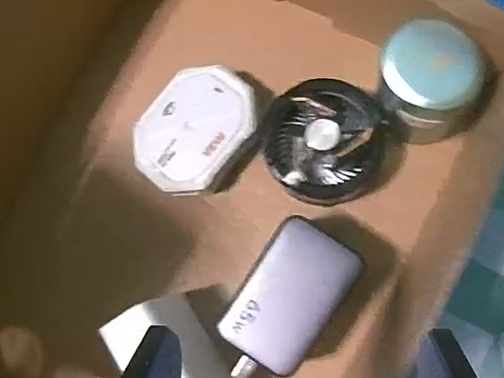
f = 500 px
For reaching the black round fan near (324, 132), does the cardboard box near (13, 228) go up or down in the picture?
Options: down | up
up
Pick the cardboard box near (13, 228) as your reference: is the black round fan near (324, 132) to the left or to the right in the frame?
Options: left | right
right
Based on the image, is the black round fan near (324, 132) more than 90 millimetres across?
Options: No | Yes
No
